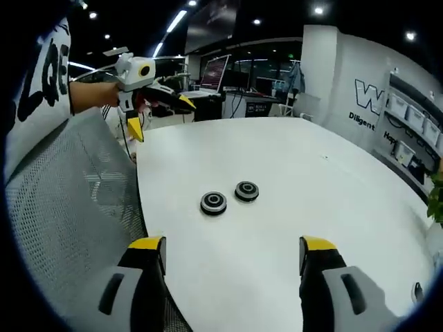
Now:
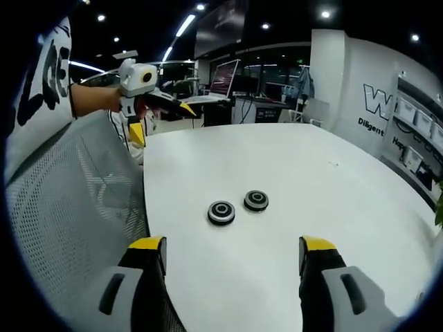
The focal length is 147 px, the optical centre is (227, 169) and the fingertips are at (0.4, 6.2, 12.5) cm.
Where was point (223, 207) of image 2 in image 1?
[215, 197]
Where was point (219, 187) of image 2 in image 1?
[210, 179]
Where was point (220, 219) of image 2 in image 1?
[212, 209]
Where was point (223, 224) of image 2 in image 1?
[215, 214]
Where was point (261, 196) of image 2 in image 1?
[252, 186]
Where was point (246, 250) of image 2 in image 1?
[239, 239]
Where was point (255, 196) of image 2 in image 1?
[245, 186]
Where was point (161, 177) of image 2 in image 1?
[155, 171]
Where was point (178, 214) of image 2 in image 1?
[172, 206]
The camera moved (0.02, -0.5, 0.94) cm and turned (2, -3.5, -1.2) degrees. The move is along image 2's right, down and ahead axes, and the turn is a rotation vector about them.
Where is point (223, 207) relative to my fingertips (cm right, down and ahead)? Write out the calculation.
In image 1: (215, 197)
Lens distortion: small
Corrected for the turn = (215, 197) rotated by (-2, 3.5, 1.2) degrees = (223, 202)
Disparity in y = 202 − 207 = -5 px, too small to triangulate
Depth ≈ 22.6 cm
Right of the camera = (x − centre x) × depth ÷ focal length = (223 − 227) × 22.6 ÷ 147 = -0.6 cm
Down from the camera = (y − centre y) × depth ÷ focal length = (207 − 169) × 22.6 ÷ 147 = 5.8 cm
Offset = (right, down, depth) − fingertips = (-0.6, 5.8, 22.6) − (0.4, 6.2, 12.5) = (-1.0, -0.4, 10.1) cm
Would the fingertips close on that exact spot? no
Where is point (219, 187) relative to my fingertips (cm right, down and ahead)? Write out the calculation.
In image 1: (210, 179)
Lens distortion: small
Corrected for the turn = (210, 179) rotated by (-2, 3.5, 1.2) degrees = (219, 184)
Disparity in y = 184 − 187 = -3 px, too small to triangulate
Depth ≈ 29.8 cm
Right of the camera ≈ -1.5 cm
Down from the camera ≈ 3.5 cm
Offset = (right, down, depth) − fingertips = (-1.5, 3.5, 29.8) − (0.4, 6.2, 12.5) = (-1.9, -2.7, 17.3) cm
Would the fingertips close on that exact spot? no
